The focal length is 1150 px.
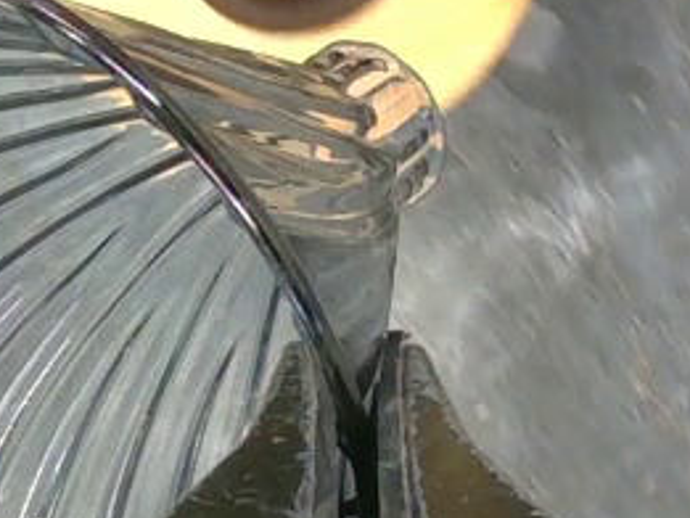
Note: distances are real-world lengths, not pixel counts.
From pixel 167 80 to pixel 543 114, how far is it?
226mm

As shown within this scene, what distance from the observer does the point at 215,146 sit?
0.139 m

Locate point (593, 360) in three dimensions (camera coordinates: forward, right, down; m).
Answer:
(0.363, 0.079, 0.032)

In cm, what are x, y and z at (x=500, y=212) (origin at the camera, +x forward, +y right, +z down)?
(36.3, 5.0, -1.5)

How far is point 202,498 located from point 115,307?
0.106 meters

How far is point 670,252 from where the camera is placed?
1.166ft

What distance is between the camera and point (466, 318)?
36.8 cm

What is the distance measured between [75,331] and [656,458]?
0.229 m

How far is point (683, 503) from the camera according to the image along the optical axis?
362 millimetres

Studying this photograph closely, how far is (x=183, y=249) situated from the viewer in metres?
0.198

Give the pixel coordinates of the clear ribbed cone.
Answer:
[33, 289]

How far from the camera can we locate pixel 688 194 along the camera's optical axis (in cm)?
35.3

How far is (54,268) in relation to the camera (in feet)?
0.628

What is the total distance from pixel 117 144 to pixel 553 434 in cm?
22.2

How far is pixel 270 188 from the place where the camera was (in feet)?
0.485
